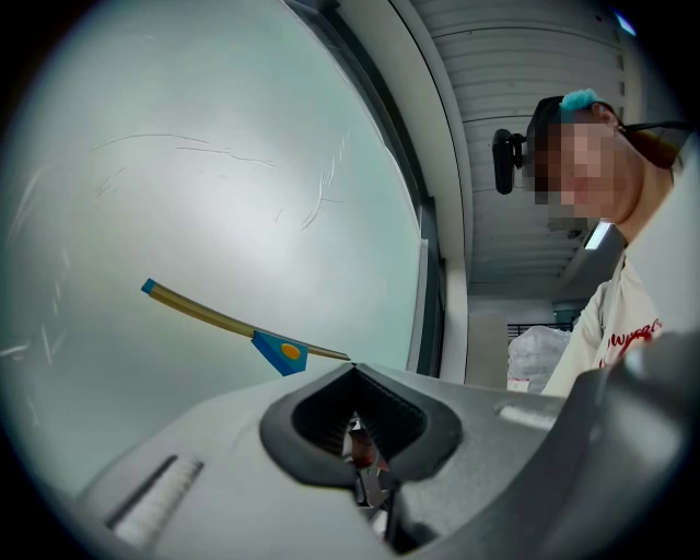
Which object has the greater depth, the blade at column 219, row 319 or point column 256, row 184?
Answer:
point column 256, row 184
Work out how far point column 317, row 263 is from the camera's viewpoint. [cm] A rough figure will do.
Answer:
approximately 30 centimeters
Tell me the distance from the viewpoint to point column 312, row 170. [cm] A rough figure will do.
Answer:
approximately 28 centimeters
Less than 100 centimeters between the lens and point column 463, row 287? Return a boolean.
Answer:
false
